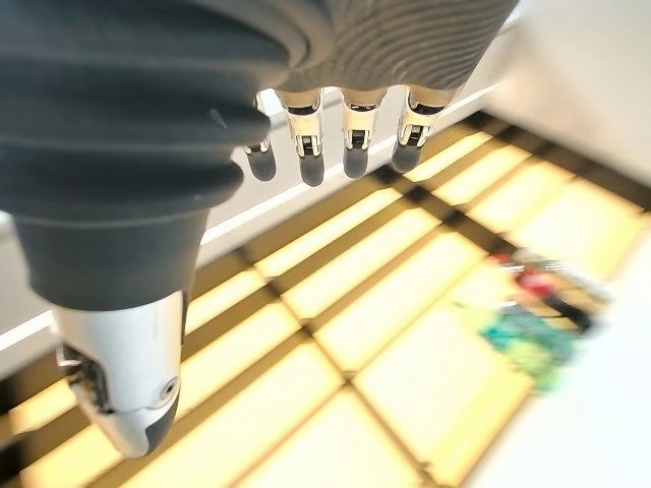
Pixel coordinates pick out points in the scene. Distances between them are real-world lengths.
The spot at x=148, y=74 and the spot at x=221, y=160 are 18 mm apart.
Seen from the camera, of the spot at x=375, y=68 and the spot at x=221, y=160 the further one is the spot at x=375, y=68.
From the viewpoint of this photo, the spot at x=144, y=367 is 70 mm away.
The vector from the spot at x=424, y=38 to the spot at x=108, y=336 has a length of 97 mm.
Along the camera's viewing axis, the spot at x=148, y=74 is 48 mm out.
